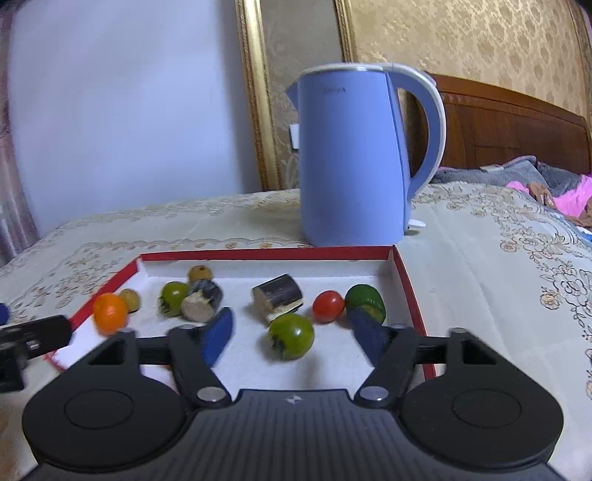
The real width of the green tomato at [291, 333] is roughly 3 cm.
Width-wise, the red tomato at [329, 304] comes in at 3 cm.
Measured point to point, the green tomato at [291, 333] and the blue electric kettle at [358, 189] are 20 cm apart.
From the viewpoint of this photo, the blue electric kettle is 31 cm away.
The distance from the camera to the green tomato at [291, 333] comes out to 19 cm.
